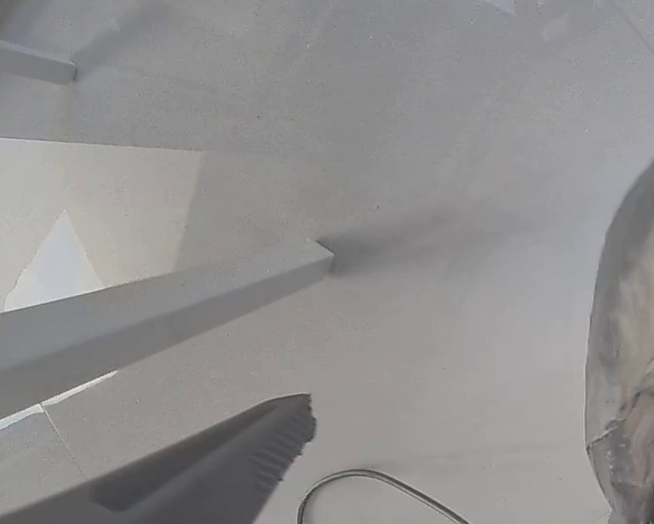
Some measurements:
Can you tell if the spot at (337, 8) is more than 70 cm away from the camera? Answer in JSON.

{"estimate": false}

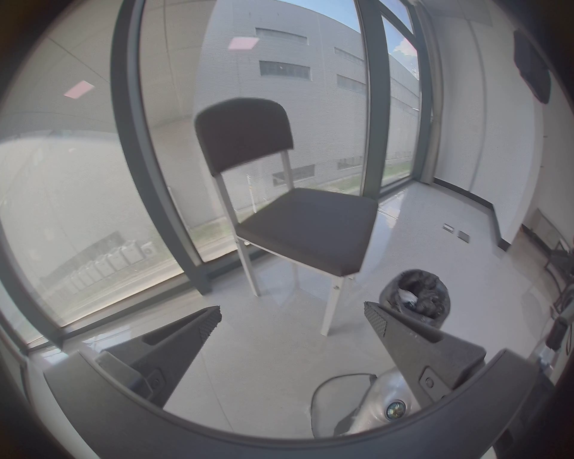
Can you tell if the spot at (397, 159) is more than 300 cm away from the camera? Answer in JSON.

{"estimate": false}

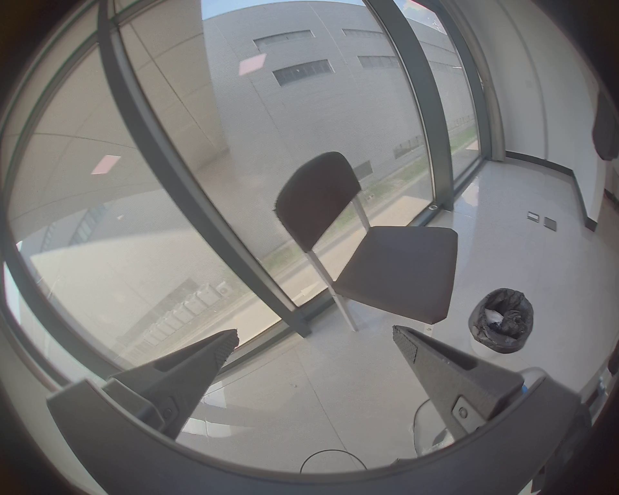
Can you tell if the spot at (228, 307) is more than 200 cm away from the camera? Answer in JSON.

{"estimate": false}

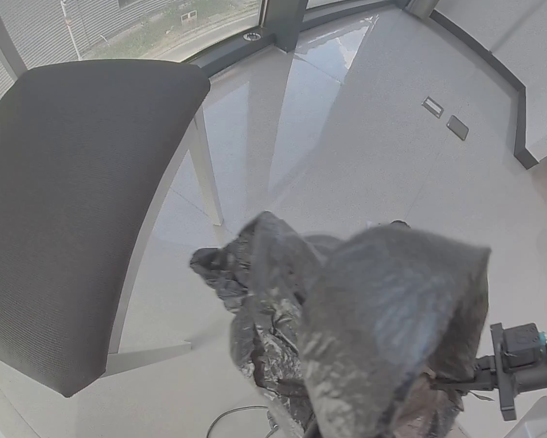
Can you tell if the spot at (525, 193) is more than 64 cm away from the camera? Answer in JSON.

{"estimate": true}

